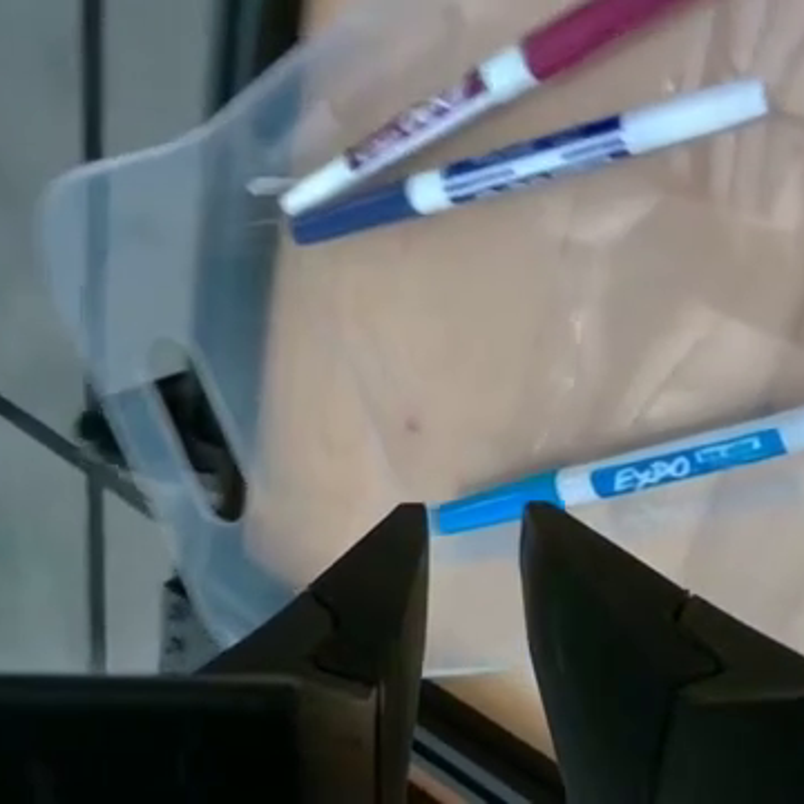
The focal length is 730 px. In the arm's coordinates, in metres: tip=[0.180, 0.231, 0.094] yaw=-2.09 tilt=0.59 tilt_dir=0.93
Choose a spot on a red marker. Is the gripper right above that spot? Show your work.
Red marker: at (570, 41)
Going straight down, the gripper lands at: (668, 389)
Offset right in the image ≈ -0.025 m
Offset up in the image ≈ 0.086 m
Image right, in the arm's axes = (cos(yaw), sin(yaw)) = (cos(-2.09), sin(-2.09)) = (-0.496, -0.868)
Image up, in the arm's axes = (-sin(yaw), cos(yaw)) = (0.868, -0.496)
Move = offset right × image right + offset up × image up = -0.025 × (-0.496, -0.868) + 0.086 × (0.868, -0.496) = (0.087, -0.021) m
Target = tip + move = (0.180, 0.231) + (0.087, -0.021) = (0.267, 0.210) m
Length of the move = √(0.087² + (-0.021)²) = 0.089 m
Lined up (within 0.02 m)? 0.089 ≥ 0.02, so no
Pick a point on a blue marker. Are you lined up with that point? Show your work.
Blue marker: at (695, 115)
Going straight down, the gripper lands at: (668, 389)
Offset right in the image ≈ 0.004 m
Offset up in the image ≈ 0.068 m
Image right, in the arm's axes = (cos(yaw), sin(yaw)) = (cos(-2.09), sin(-2.09)) = (-0.496, -0.868)
Image up, in the arm's axes = (-sin(yaw), cos(yaw)) = (0.868, -0.496)
Move = offset right × image right + offset up × image up = 0.004 × (-0.496, -0.868) + 0.068 × (0.868, -0.496) = (0.057, -0.037) m
Target = tip + move = (0.180, 0.231) + (0.057, -0.037) = (0.237, 0.194) m
Length of the move = √(0.057² + (-0.037)²) = 0.068 m
Lined up (within 0.02 m)? 0.068 ≥ 0.02, so no
